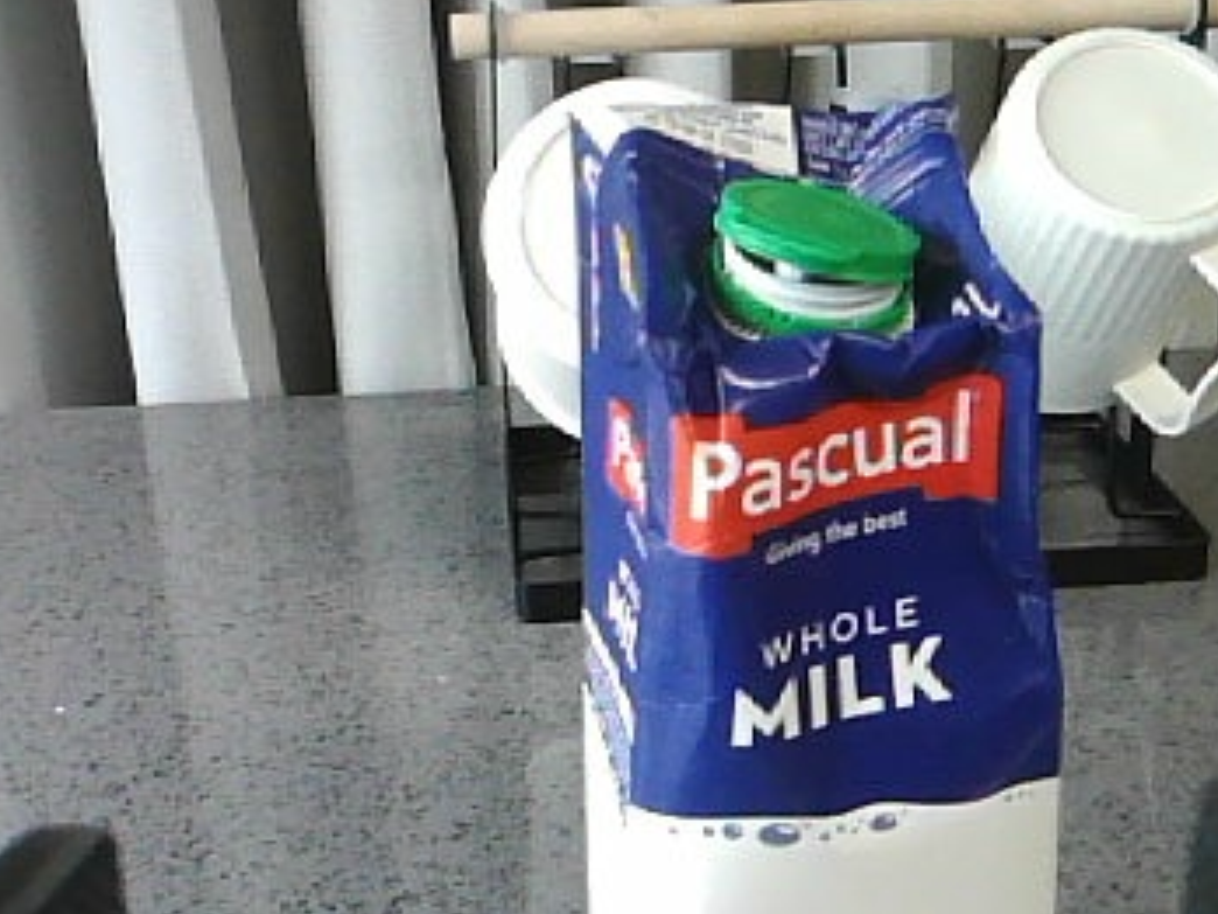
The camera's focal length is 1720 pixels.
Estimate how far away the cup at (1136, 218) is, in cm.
50.8
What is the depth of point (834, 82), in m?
0.59
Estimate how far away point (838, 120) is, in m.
0.29
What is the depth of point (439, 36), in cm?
67.3
